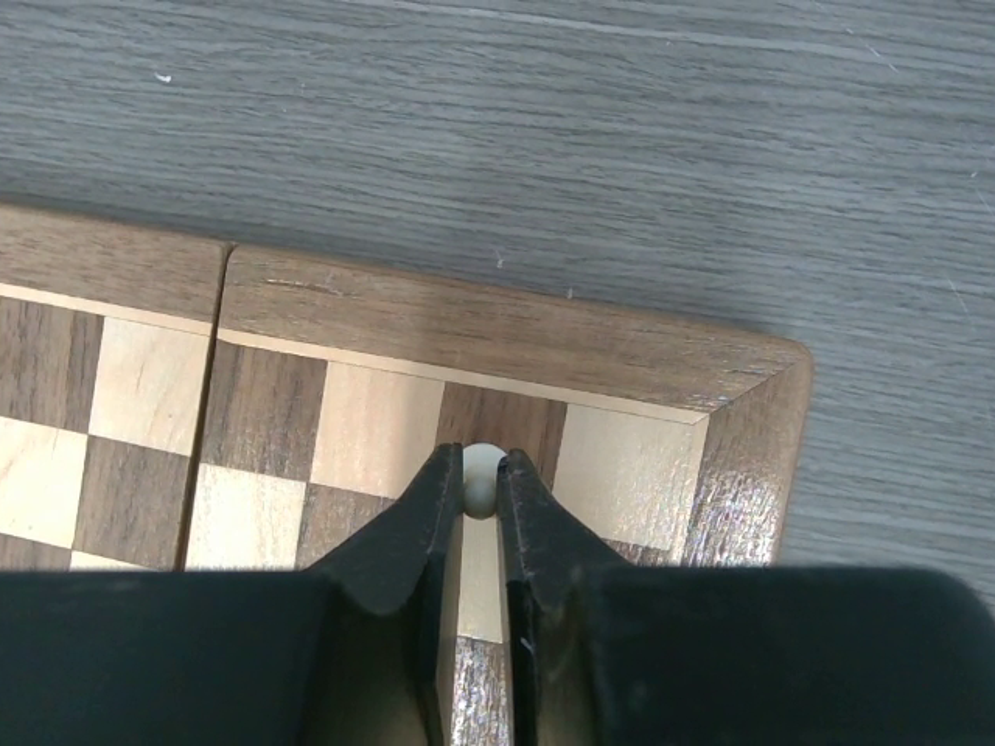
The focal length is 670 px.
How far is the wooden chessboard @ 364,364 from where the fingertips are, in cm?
3.8

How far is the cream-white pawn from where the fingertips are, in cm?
0.2

